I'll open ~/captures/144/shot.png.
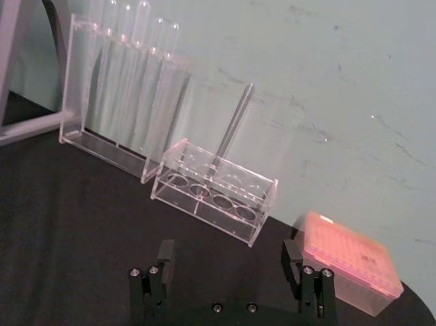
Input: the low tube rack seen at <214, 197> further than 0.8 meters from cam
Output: no
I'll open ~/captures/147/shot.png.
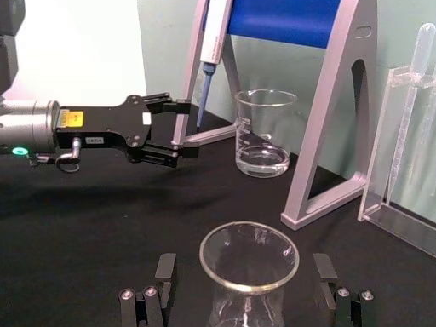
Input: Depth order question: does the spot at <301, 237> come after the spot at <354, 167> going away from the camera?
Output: no
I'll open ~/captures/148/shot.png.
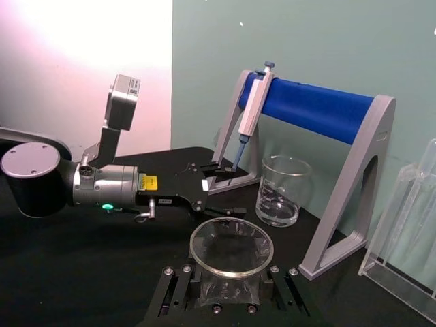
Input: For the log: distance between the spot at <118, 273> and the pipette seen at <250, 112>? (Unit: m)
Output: 0.339
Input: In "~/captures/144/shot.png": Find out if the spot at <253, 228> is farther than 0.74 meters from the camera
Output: no
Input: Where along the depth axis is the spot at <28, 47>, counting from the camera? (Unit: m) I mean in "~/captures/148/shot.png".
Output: 0.785
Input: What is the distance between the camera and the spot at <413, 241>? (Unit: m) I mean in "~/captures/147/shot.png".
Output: 0.370
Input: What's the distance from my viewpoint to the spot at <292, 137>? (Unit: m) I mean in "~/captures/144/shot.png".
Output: 0.383
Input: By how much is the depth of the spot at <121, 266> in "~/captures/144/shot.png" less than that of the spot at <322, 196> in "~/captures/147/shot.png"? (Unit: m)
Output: 0.168
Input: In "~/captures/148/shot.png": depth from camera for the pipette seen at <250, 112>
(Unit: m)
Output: 0.491
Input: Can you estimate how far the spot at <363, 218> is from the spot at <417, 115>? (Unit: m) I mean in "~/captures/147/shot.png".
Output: 0.139
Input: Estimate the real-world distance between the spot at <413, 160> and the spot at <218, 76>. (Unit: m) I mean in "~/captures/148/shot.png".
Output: 0.534
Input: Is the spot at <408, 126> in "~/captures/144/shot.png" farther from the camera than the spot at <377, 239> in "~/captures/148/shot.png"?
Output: no
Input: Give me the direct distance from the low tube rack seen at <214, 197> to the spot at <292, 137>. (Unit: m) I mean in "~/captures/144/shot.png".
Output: 0.148
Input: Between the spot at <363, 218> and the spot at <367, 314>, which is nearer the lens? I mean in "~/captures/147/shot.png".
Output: spot at <367, 314>
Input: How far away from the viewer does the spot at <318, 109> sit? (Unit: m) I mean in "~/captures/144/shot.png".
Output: 0.360
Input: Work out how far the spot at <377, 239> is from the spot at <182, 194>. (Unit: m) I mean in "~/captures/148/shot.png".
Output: 0.299
